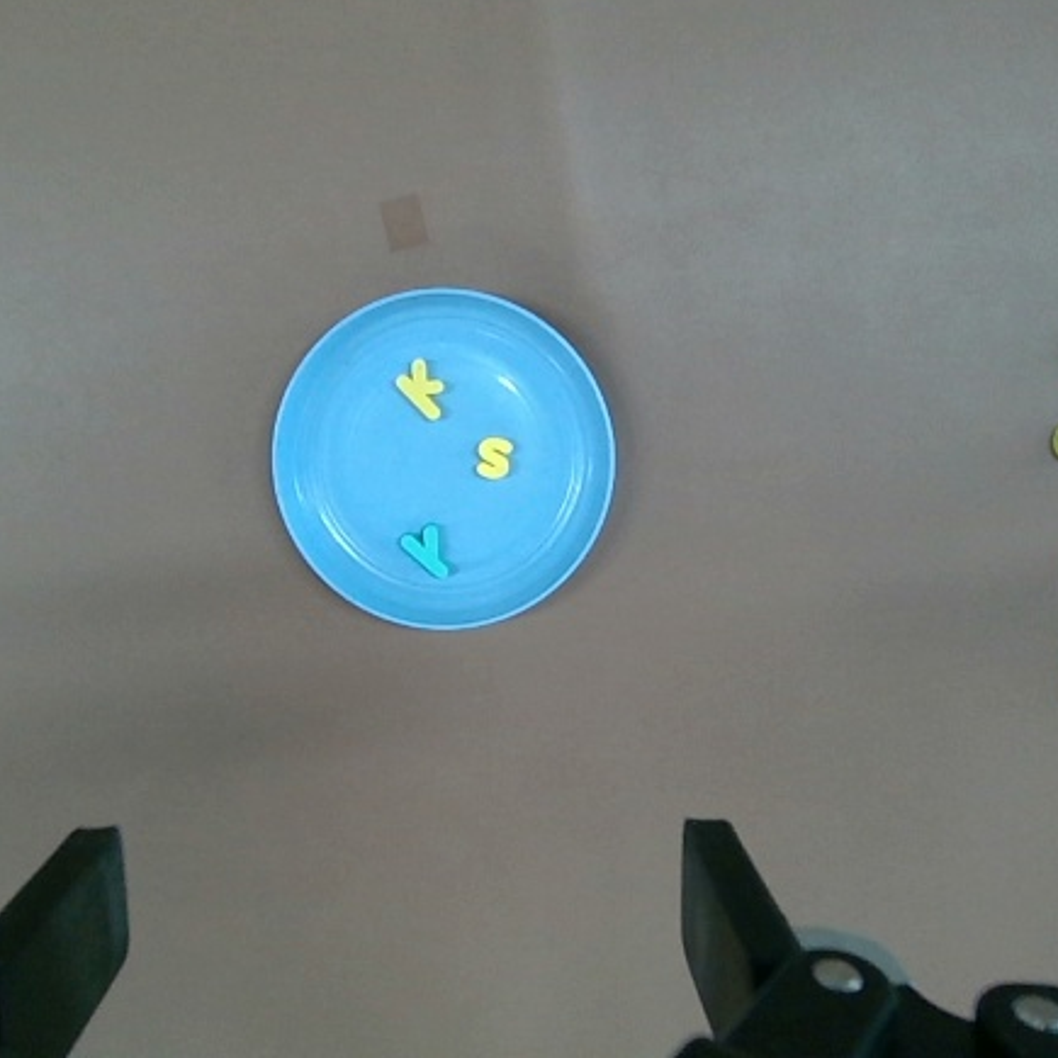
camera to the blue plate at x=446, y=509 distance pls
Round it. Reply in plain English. From the viewpoint of this photo, the blue plate at x=446, y=509 is 56 centimetres away.
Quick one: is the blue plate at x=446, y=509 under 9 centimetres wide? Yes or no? no
